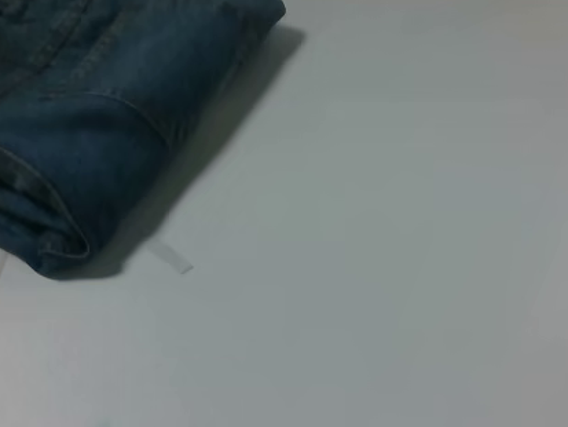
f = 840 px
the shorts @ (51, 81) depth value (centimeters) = 49.8
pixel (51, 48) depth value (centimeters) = 53.2
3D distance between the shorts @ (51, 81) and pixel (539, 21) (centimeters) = 33.5
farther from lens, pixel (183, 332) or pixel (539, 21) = pixel (539, 21)
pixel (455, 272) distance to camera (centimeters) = 44.7
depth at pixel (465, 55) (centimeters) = 57.1
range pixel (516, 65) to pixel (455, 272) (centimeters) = 18.3
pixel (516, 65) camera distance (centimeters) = 56.2
